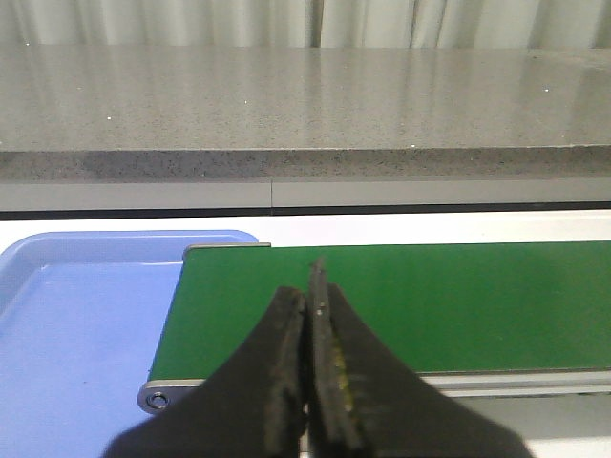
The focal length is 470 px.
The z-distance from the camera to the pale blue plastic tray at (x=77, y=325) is 431 mm.
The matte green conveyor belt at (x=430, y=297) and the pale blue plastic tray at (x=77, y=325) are 314 mm apart.
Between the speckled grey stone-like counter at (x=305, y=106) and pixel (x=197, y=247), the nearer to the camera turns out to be pixel (x=197, y=247).
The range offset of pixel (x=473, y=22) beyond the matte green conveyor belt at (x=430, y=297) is 747 mm.
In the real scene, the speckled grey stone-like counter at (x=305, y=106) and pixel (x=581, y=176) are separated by 388 mm, point to point.
